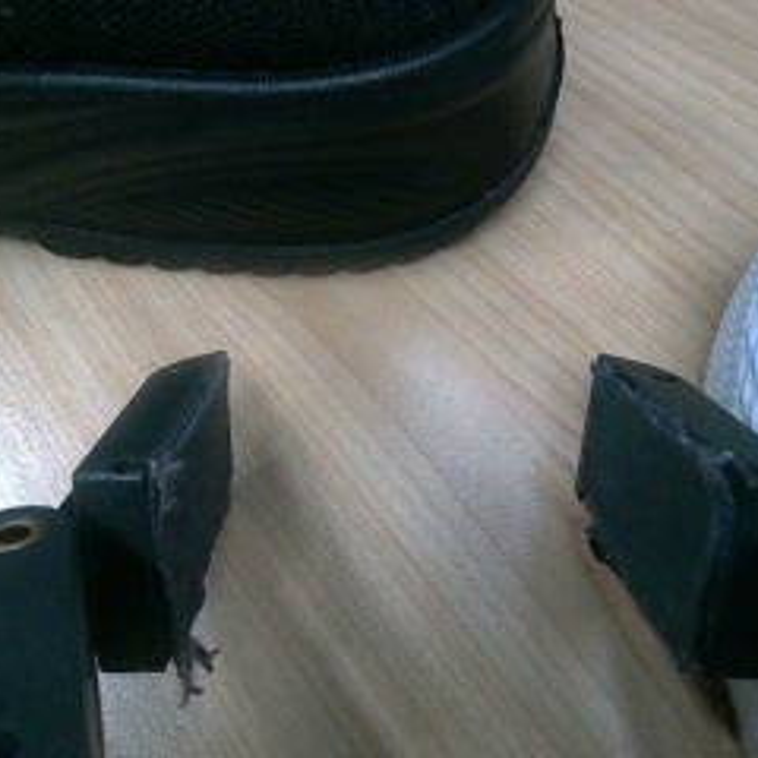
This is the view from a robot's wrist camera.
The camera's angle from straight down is 29°.
